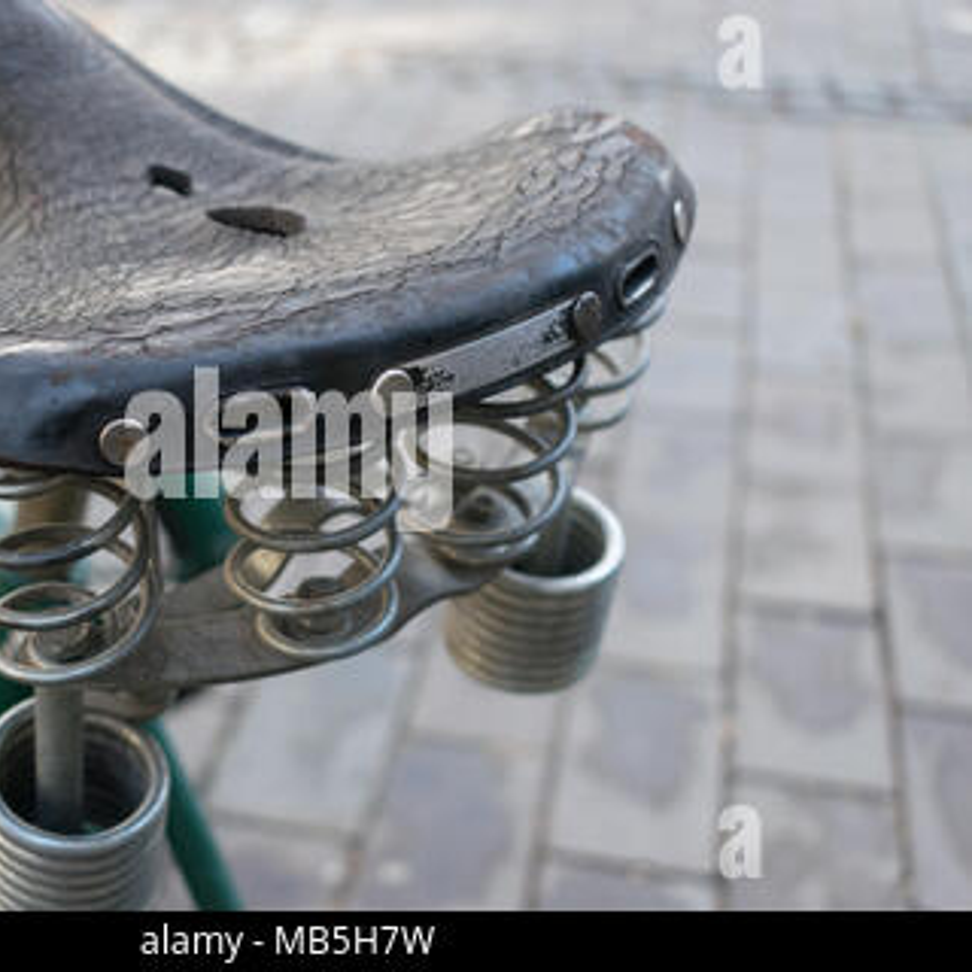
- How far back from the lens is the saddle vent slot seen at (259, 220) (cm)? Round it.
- The camera is separated from the saddle vent slot seen at (259, 220) by 54 centimeters.
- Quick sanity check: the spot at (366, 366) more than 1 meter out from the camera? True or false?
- false
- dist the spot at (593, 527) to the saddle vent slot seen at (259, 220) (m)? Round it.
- As the crow flies, the spot at (593, 527) to the saddle vent slot seen at (259, 220) is 0.14 meters.
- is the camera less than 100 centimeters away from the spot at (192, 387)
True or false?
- true
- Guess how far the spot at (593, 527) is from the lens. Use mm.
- The camera sees the spot at (593, 527) at a depth of 608 millimeters.
